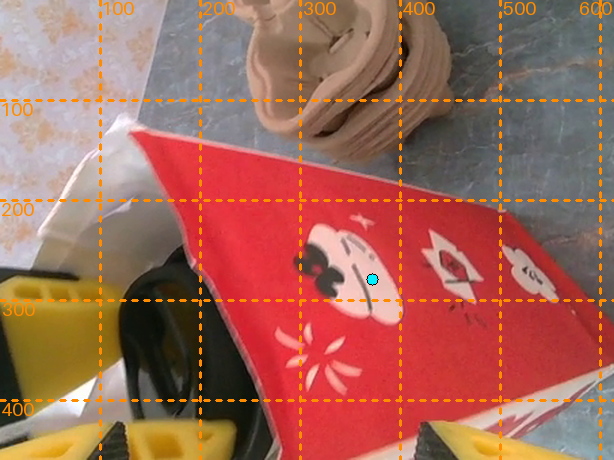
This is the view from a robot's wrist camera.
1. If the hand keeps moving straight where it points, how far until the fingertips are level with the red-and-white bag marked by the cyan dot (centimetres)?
around 8.4 centimeters
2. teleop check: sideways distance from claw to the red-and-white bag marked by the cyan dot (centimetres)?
3.4 centimeters right
